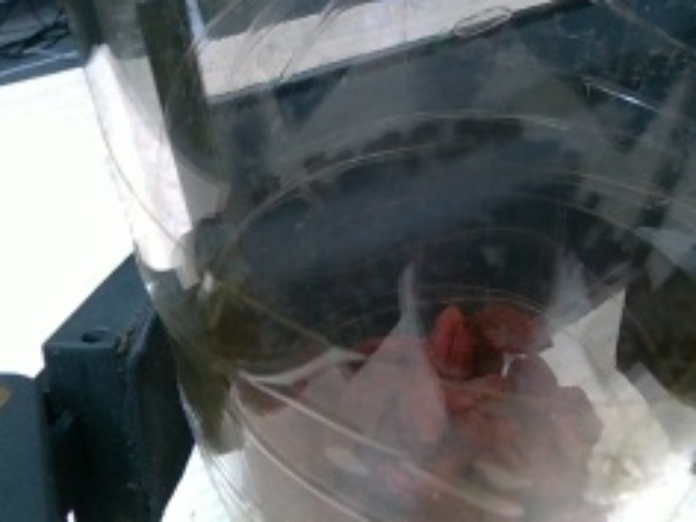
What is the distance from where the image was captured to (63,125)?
346mm

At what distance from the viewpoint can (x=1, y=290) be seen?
257 millimetres

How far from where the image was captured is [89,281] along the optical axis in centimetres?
25.6

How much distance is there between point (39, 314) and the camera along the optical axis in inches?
9.69

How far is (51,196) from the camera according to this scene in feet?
0.982

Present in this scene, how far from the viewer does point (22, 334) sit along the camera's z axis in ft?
0.782

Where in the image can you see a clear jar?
(443, 325)

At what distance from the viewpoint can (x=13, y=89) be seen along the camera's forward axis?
0.380m

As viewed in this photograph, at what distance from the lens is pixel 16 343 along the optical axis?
0.235 m
